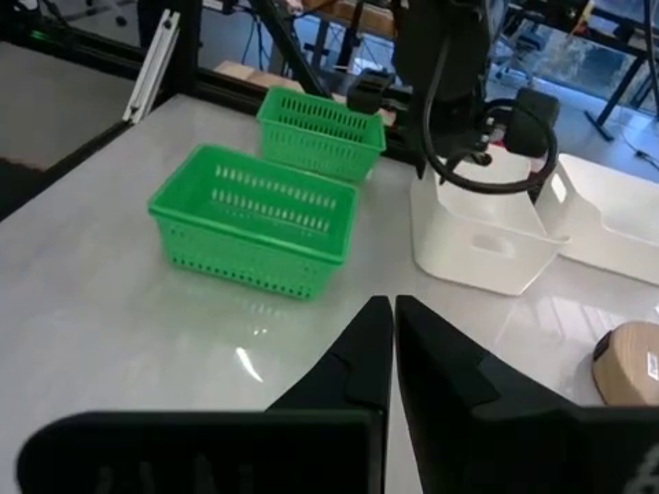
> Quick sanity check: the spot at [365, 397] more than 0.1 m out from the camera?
No
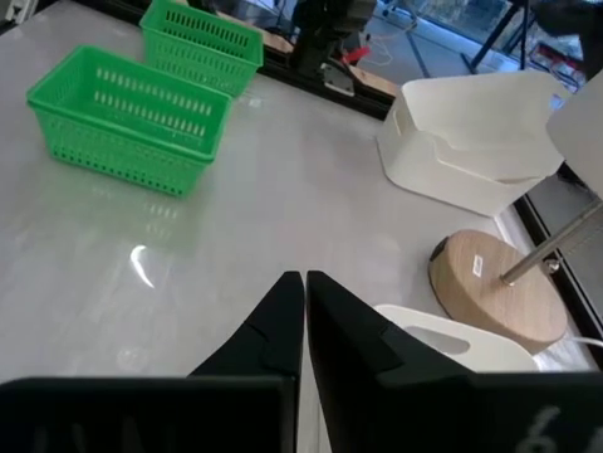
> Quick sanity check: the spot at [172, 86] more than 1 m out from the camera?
No
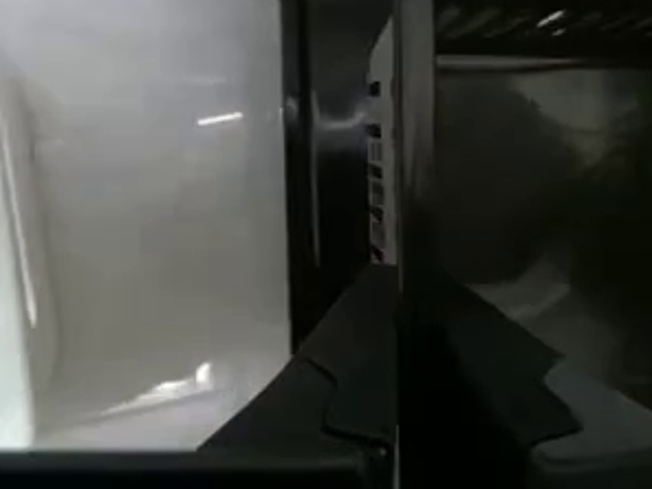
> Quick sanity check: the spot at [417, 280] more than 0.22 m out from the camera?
No
